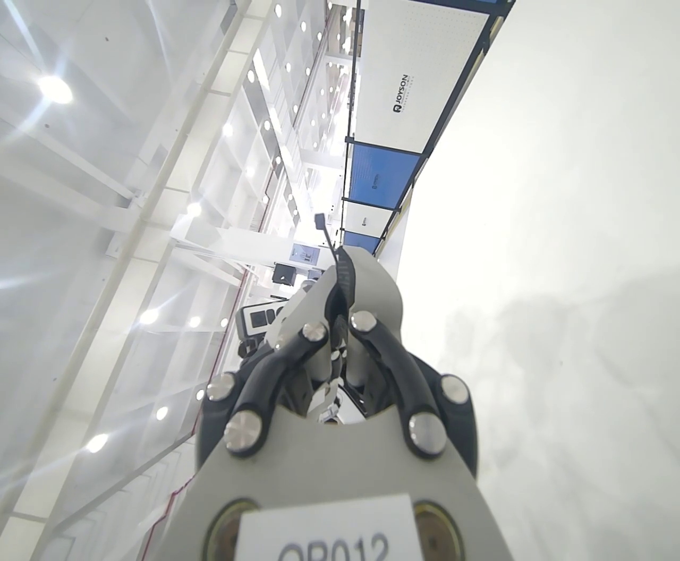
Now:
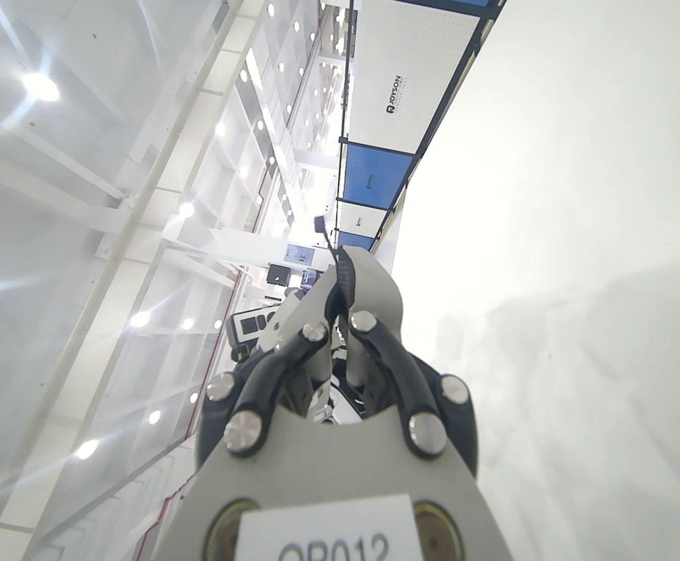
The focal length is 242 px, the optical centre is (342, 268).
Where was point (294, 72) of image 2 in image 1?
[301, 72]
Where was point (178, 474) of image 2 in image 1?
[184, 469]
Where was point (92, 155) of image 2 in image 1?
[103, 156]
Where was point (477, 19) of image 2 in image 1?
[486, 16]
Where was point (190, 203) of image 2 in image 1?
[198, 203]
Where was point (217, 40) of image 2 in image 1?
[225, 41]
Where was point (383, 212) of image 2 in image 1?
[389, 212]
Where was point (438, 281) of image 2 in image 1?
[445, 282]
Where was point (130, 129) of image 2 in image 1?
[140, 130]
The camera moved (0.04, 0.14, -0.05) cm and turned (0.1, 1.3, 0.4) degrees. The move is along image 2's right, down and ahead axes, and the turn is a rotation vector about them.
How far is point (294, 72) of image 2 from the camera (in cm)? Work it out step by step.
In image 1: (301, 72)
Lens distortion: small
Without the rotation = (301, 72) rotated by (-0.1, -1.3, -0.4) degrees = (294, 72)
Disparity in x = 294 - 294 = 0 px, too small to triangulate
Depth by eye ~ 723.8 cm
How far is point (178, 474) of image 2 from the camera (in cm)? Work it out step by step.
In image 1: (184, 469)
Lens distortion: small
Without the rotation = (184, 469) rotated by (-0.1, -1.3, -0.4) degrees = (177, 474)
Disparity in x = 177 - 178 = -1 px, too small to triangulate
Depth by eye ~ 623.7 cm
